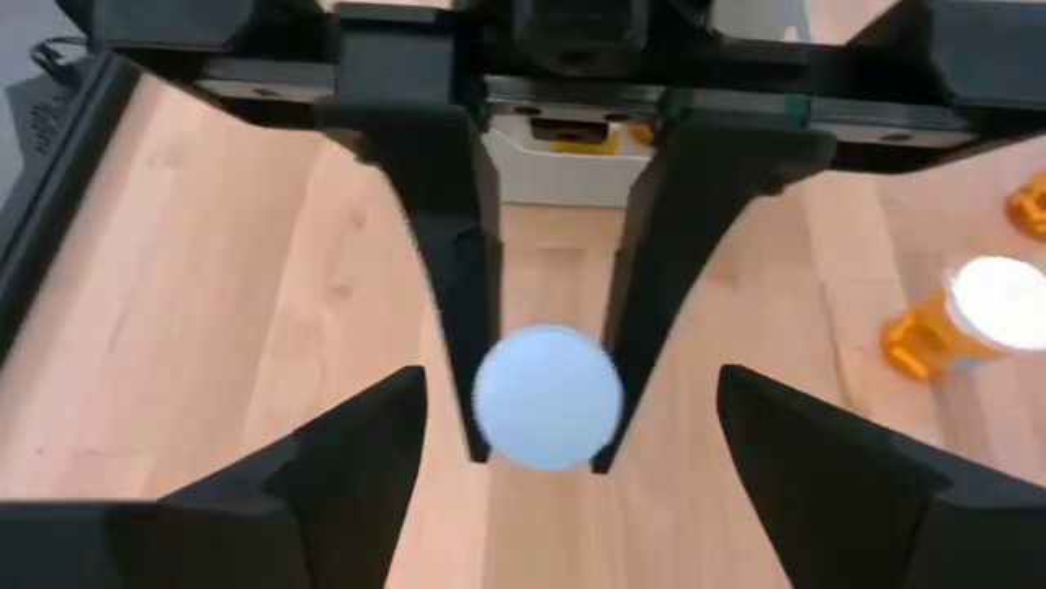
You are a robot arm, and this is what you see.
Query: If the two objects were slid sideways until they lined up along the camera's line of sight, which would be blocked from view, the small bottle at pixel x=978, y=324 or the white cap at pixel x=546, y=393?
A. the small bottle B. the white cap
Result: A. the small bottle
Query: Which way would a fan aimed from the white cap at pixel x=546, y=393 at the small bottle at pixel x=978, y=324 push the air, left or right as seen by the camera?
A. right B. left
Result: A. right
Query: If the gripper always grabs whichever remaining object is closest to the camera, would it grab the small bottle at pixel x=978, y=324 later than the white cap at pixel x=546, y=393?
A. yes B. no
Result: A. yes
